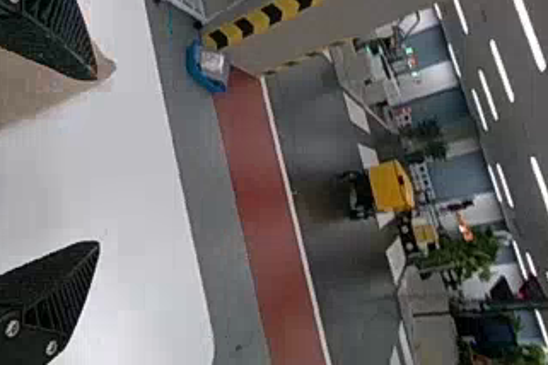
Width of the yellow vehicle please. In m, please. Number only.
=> 0.71
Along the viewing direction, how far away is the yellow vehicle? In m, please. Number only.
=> 4.34
